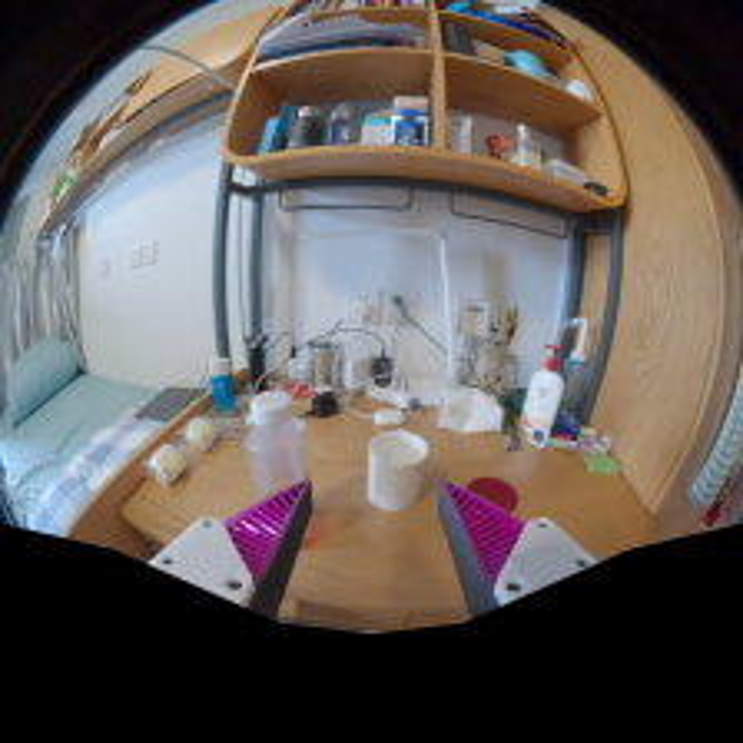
Measured from the camera, the closer of the wooden desk @ (366, 565) and the white spray bottle @ (542, 403) is the wooden desk.
The real-world width of the white cup @ (396, 469) is close to 71 mm.
